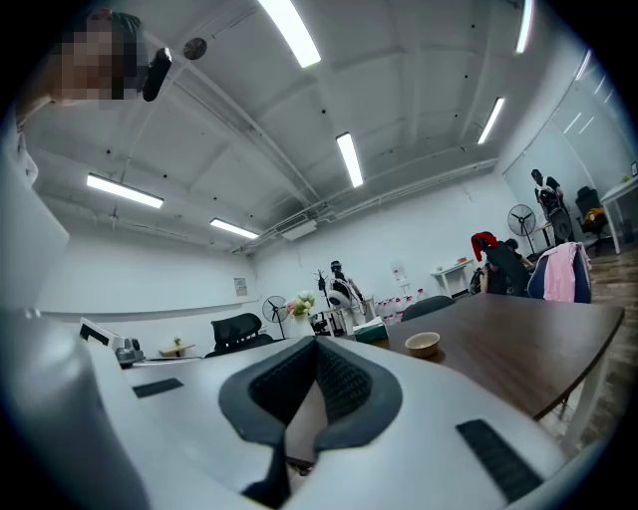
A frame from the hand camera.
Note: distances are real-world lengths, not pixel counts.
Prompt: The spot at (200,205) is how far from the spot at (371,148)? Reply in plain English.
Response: roughly 12.0 ft

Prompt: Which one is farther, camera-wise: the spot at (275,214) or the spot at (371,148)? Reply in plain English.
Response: The spot at (275,214) is the more distant one.

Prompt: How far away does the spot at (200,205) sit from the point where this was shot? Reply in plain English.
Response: Looks like 7.7 ft.

